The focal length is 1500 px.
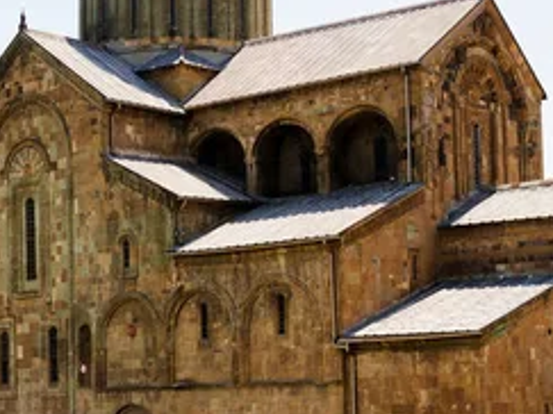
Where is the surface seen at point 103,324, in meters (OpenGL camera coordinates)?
(-4.23, -2.87, -36.66)

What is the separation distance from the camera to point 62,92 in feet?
126

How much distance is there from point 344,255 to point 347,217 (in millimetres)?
1218

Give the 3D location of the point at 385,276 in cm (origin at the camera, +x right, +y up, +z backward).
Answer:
(242, -154, -3365)

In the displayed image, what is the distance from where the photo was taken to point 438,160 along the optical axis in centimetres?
3552

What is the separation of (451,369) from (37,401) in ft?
39.8

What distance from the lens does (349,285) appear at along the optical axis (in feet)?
107

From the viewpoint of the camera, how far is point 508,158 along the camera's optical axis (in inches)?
1530

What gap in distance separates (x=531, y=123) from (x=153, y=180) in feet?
33.9

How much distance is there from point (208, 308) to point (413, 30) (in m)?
8.72

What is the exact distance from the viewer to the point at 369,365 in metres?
31.8

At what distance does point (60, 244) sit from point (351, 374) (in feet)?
31.5

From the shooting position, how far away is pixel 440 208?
117ft

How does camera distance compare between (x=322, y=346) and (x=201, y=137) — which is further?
(x=201, y=137)

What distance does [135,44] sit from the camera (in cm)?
4295

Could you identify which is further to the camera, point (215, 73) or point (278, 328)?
point (215, 73)

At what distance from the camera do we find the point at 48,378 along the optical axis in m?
37.7

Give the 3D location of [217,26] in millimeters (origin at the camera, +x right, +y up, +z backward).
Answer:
(-1712, 5242, -43286)

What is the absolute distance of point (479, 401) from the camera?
30.3 meters

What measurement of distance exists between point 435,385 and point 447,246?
5.12m

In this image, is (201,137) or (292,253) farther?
(201,137)
